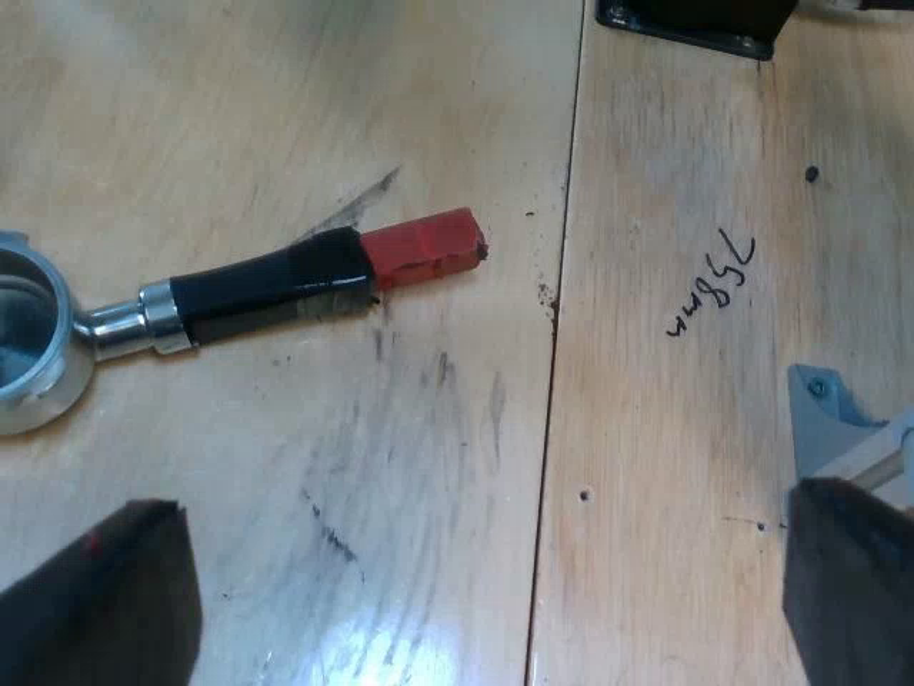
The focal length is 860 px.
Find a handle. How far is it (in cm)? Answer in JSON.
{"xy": [319, 277], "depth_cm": 32.3}
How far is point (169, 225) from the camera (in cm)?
35.0
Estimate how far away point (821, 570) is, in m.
0.109
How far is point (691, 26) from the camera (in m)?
0.445
